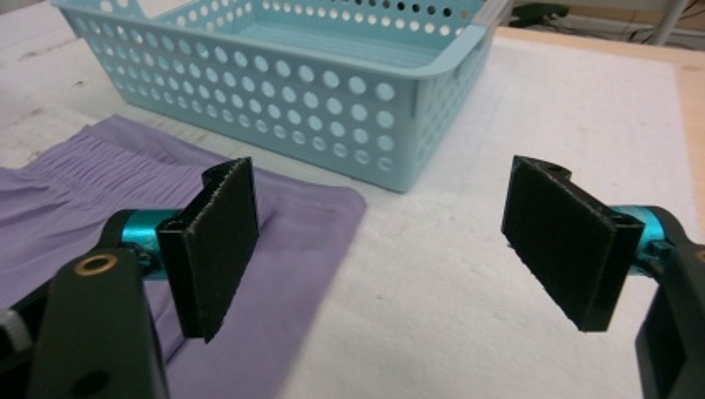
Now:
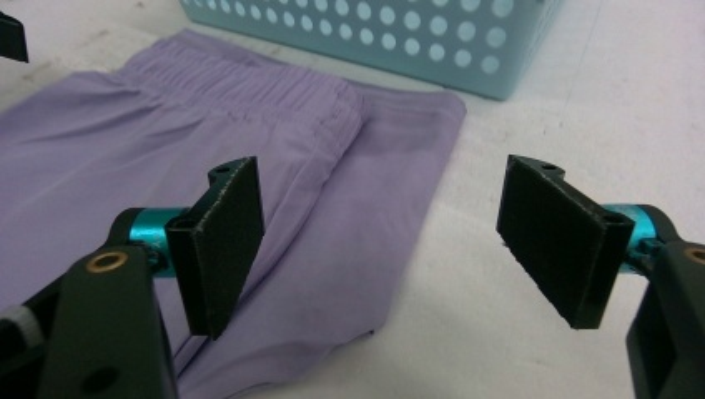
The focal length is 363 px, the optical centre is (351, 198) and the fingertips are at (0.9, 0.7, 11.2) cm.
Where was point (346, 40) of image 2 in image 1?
[264, 131]
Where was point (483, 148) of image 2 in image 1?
[378, 243]
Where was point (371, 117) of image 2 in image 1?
[276, 211]
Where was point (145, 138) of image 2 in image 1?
[43, 239]
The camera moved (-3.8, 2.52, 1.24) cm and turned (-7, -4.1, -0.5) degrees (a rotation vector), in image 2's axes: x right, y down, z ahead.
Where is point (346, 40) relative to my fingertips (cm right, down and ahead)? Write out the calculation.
Match in image 1: (264, 131)
Lens distortion: small
Without the rotation = (264, 131) rotated by (7, 4.1, 0.5) degrees = (290, 85)
Parallax in x = 290 - 346 = -56 px
Pixels from centre = 290 - 351 = -61 px
Depth = (focal length · move right - pixels from centre · move ahead) / parallax = (363 · (-3.8) - (-61) · 1.24) / (-56) = (-1379.4 - (-75.64)) / (-56) = -1303.76 / (-56) = 23.3 cm
Right of the camera = (x - centre x) · depth / focal length = (346 - 351) · 23.3 / 363 = -0.3 cm
Down from the camera = (y - centre y) · depth / focal length = (40 - 198) · 23.3 / 363 = -10.1 cm
From the fingertips = (right, down, depth) - fingertips = (-0.3, -10.1, 23.3) - (0.9, 0.7, 11.2) = (-1.2, -10.8, 12.1) cm
Between the fingers? no
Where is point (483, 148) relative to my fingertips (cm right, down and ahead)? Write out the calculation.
Match in image 1: (378, 243)
Lens distortion: small
Without the rotation = (378, 243) rotated by (7, 4.1, 0.5) degrees = (404, 199)
Parallax in x = 404 - 483 = -79 px
Pixels from centre = 404 - 351 = 53 px
Depth = (focal length · move right - pixels from centre · move ahead) / parallax = (363 · (-3.8) - 53 · 1.24) / (-79) = (-1379.4 - 65.72) / (-79) = -1445.12 / (-79) = 18.3 cm
Right of the camera = (x - centre x) · depth / focal length = (483 - 351) · 18.3 / 363 = 6.7 cm
Down from the camera = (y - centre y) · depth / focal length = (148 - 198) · 18.3 / 363 = -2.5 cm
From the fingertips = (right, down, depth) - fingertips = (6.7, -2.5, 18.3) - (0.9, 0.7, 11.2) = (5.8, -3.2, 7.1) cm
Between the fingers? no
